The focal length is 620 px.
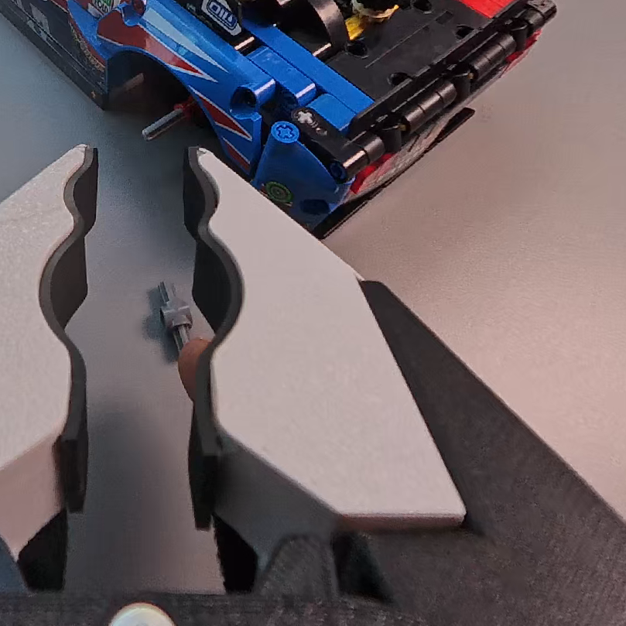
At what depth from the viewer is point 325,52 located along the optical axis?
18.0cm

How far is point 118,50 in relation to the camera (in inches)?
7.01

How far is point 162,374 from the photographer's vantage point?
0.570ft

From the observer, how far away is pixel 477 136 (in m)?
0.244

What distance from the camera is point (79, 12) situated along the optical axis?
0.622ft

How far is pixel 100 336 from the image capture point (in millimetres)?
172

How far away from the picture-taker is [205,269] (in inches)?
4.09

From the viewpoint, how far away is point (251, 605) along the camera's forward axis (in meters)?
0.057
